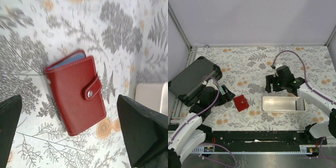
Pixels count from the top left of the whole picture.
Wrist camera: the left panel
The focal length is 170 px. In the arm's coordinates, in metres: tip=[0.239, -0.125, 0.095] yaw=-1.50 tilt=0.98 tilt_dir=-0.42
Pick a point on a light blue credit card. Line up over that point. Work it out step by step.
Light blue credit card: at (68, 60)
Spot straight below the gripper: (34, 90)
Gap right in the image ≈ 0.048 m
Gap up in the image ≈ 0.041 m
Image right, in the arm's axes = (cos(yaw), sin(yaw)) = (cos(-1.50), sin(-1.50)) = (0.071, -0.997)
Image up, in the arm's axes = (-sin(yaw), cos(yaw)) = (0.997, 0.071)
Move = gap right * image right + gap up * image up = 0.048 * (0.071, -0.997) + 0.041 * (0.997, 0.071) = (0.044, -0.045) m
New position = tip + move = (0.239, -0.125) + (0.044, -0.045) = (0.283, -0.170) m
Distance to move = sqrt(0.044^2 + (-0.045)^2) = 0.063 m
Lined up to begin with (within 0.02 m)? 0.063 >= 0.02, so no
